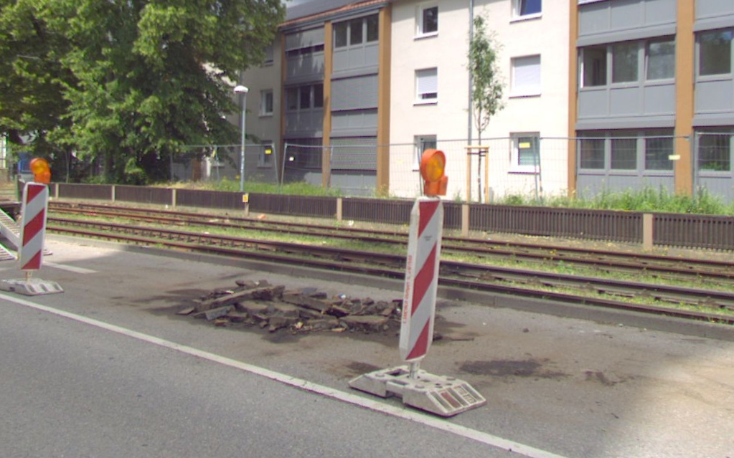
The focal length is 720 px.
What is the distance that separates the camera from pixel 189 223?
744 inches

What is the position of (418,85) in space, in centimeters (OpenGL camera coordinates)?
(209, 565, -2871)

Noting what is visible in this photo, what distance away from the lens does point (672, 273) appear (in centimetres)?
1071

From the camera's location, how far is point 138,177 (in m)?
30.2

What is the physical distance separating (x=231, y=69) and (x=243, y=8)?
2612 millimetres

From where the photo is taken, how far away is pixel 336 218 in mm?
18882

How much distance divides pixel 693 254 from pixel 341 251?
609 centimetres

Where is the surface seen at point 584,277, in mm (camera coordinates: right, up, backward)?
(2814, -586, -9637)

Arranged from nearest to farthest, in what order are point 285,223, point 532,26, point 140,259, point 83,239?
point 140,259 → point 83,239 → point 285,223 → point 532,26

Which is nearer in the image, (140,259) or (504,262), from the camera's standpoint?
(140,259)

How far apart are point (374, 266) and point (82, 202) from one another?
2033 cm

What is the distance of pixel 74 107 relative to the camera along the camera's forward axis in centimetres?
3046

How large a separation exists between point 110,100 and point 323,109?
939 cm

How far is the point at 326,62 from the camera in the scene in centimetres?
3193

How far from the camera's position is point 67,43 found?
32.9 m

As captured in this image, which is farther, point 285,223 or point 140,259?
point 285,223

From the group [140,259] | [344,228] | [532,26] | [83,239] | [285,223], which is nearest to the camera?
[140,259]

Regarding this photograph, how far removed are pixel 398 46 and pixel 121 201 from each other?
12625 millimetres

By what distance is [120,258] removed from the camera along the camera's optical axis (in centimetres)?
1111

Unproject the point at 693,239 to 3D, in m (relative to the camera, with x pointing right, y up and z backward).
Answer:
(5.65, -0.13, -12.91)

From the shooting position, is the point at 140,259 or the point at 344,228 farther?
the point at 344,228

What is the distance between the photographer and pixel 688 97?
20.3 m

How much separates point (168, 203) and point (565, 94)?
1382 cm
